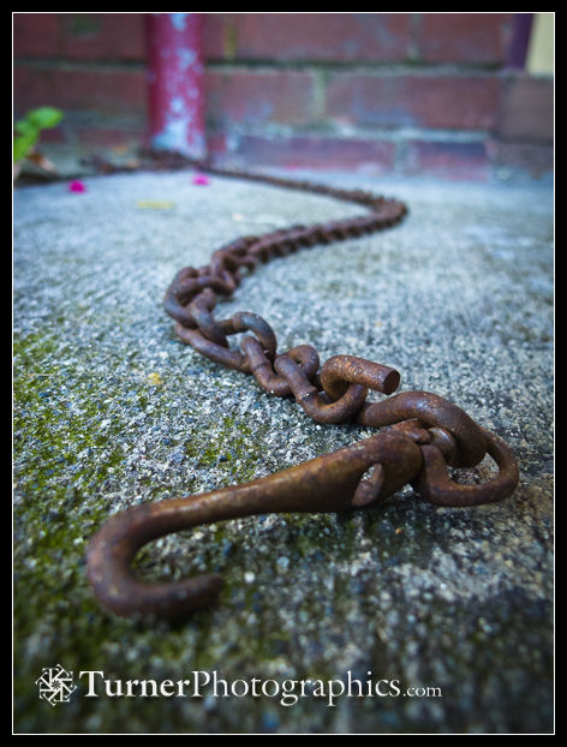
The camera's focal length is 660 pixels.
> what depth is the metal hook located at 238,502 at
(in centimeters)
17.3 cm
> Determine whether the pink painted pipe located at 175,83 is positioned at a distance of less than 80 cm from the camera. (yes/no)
yes
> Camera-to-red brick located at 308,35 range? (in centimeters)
62.7 cm
